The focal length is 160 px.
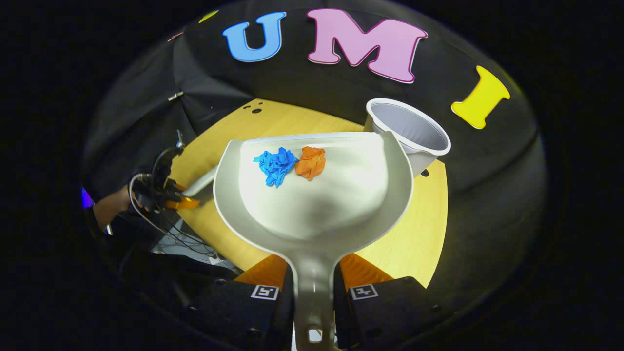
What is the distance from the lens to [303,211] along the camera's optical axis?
0.157 metres

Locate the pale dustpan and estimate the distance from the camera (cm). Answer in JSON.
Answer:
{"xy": [312, 195], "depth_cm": 16.4}

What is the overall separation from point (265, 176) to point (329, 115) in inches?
16.63

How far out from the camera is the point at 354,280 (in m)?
0.076

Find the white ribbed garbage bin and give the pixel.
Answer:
(414, 134)

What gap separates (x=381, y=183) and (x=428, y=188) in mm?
287

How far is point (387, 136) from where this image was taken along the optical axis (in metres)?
0.170

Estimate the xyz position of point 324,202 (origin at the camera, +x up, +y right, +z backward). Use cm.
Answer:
(-2.7, 1.3, -16.0)

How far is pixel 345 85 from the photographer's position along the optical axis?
38.3cm

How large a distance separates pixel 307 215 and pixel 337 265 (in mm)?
69

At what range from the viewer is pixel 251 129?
0.446 metres

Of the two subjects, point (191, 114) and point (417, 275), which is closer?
point (417, 275)

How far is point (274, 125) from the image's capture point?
460 mm

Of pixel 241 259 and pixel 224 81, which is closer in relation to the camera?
pixel 241 259

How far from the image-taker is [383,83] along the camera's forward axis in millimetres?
313

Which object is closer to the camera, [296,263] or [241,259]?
[296,263]

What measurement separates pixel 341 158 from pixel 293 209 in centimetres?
8.4

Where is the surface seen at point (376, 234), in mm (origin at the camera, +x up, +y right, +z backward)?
(-52, 52, -114)

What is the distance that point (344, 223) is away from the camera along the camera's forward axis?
14.7 centimetres

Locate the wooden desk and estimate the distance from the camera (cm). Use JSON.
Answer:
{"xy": [429, 228], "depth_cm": 26.9}
